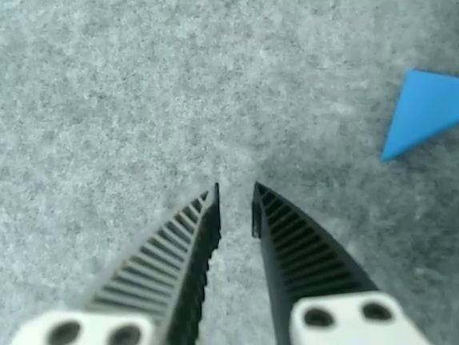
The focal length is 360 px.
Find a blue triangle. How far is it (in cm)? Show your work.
Location: (435, 109)
Edges: (419, 70), (449, 127)
Apparent size = √((449 - 419)² + (127 - 70)²) = 64 px
True size ≈ 2.1 cm
Distance from the camera = focal length · true size / apparent size = 360 · 2.1 / 64 = 11.8 cm
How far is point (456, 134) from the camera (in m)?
0.122
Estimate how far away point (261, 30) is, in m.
0.141
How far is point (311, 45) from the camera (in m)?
0.136
